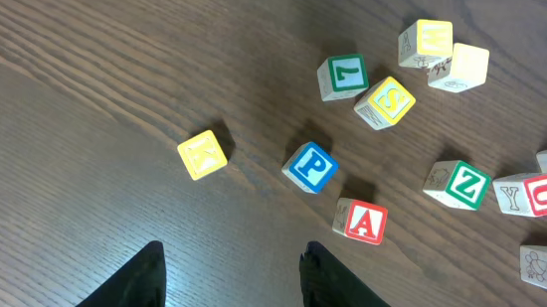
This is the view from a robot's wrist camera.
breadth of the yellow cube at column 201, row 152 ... 2.9 centimeters
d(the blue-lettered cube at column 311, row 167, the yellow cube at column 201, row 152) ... 8.6 centimeters
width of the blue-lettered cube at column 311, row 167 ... 3.2 centimeters
